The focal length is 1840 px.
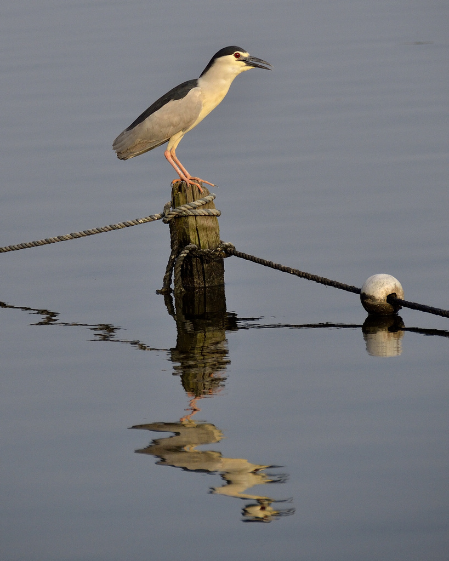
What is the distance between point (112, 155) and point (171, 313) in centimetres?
963

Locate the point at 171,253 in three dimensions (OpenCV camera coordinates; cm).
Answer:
(-43, -22, 1498)

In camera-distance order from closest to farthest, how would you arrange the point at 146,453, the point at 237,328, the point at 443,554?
the point at 443,554 < the point at 146,453 < the point at 237,328

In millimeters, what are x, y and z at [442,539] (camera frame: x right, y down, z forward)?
(909, 1081, 7668)

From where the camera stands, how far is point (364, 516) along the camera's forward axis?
26.2ft

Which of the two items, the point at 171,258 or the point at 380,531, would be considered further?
the point at 171,258

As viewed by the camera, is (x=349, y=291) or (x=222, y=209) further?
(x=222, y=209)

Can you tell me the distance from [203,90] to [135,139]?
2.39ft

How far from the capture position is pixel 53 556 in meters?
7.79

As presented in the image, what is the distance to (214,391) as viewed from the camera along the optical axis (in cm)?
1070

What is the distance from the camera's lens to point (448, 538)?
7668 mm

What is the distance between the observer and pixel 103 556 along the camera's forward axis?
7.73m

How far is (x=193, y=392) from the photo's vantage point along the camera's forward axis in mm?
10680

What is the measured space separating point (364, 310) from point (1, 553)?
20.3 ft

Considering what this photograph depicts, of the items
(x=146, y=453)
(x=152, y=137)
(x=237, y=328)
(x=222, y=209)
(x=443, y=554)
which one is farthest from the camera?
(x=222, y=209)

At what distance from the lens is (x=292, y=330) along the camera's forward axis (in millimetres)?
12953

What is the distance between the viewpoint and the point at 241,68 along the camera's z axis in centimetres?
1602

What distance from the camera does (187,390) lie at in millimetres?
10773

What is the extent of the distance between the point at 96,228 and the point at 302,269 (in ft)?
6.73

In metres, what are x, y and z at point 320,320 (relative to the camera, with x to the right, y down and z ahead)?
(0.70, 0.29, 13.34)

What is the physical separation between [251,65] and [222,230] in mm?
2216

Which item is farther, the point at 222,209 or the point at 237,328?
the point at 222,209

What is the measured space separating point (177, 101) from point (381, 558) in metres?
8.52
